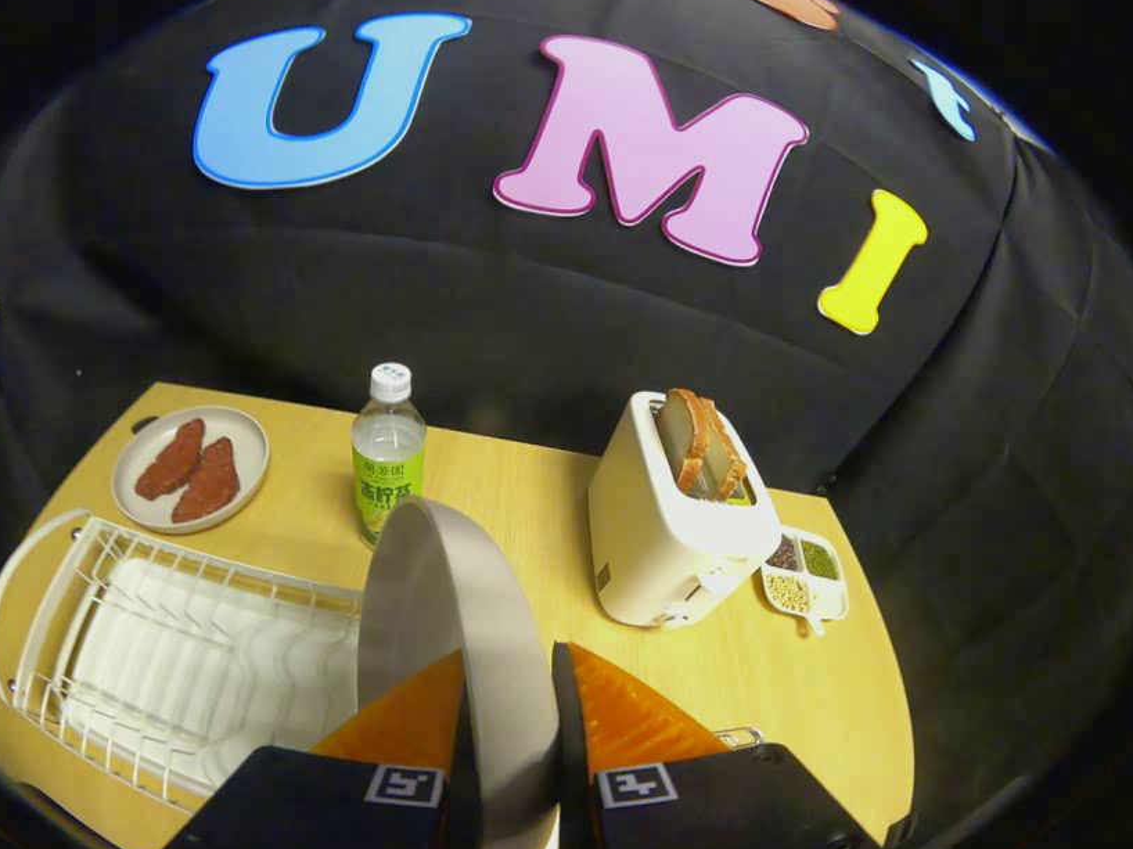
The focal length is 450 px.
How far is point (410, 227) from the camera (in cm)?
42.6
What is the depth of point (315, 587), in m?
0.303
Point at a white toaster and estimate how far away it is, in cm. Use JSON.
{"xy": [669, 525], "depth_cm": 32.6}
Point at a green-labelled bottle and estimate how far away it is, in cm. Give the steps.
Location: (388, 454)
Endpoints: (353, 454), (424, 454)
Size in the image = 424 - 353 = 71 px
True size ≈ 5.4 cm
Distance from the camera = focal length * true size / size in the image = 450 * 5.4 / 71 = 34.2 cm
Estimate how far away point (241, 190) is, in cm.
34.3
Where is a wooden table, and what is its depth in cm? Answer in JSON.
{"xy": [823, 690], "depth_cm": 38.4}
